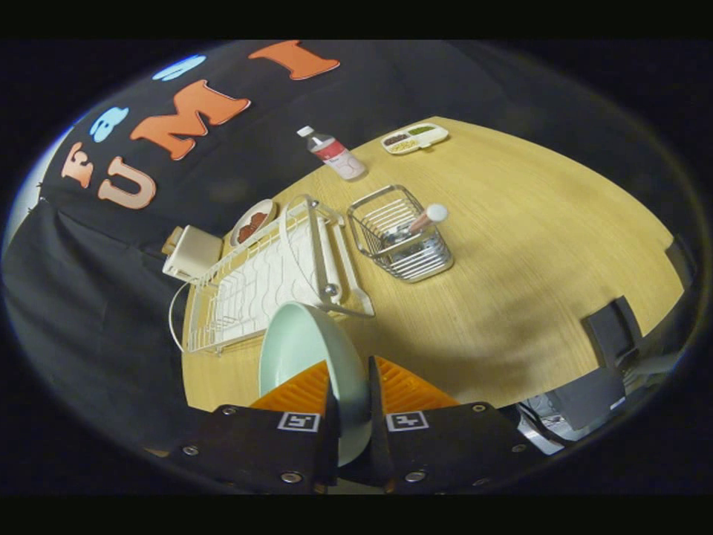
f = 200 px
I'd like to know the distance between the basket seen at (x=399, y=234) and the dish rack seen at (x=266, y=279).
[A] 0.633m
[B] 0.299m
Answer: [B] 0.299m
Work out which of the basket seen at (x=399, y=234) and the dish rack seen at (x=266, y=279) is closer to the camera.
[A] the dish rack
[B] the basket
Answer: [B] the basket
Not the pixel distance, the real one: how far is the point at (x=223, y=163) from the point at (x=448, y=171)?
[A] 1.297m
[B] 2.457m
[C] 0.684m
Answer: [C] 0.684m
The point at (x=337, y=353) or the point at (x=219, y=354): which one is nearer the camera?
[A] the point at (x=337, y=353)
[B] the point at (x=219, y=354)
Answer: [A] the point at (x=337, y=353)
Length of the straight line joining the point at (x=219, y=354) and the point at (x=169, y=343)?
[A] 1.433m
[B] 0.627m
[C] 0.948m
Answer: [B] 0.627m
Which is the closer of the two, the point at (x=448, y=171) or the point at (x=240, y=288)?
[A] the point at (x=240, y=288)
[B] the point at (x=448, y=171)
Answer: [B] the point at (x=448, y=171)
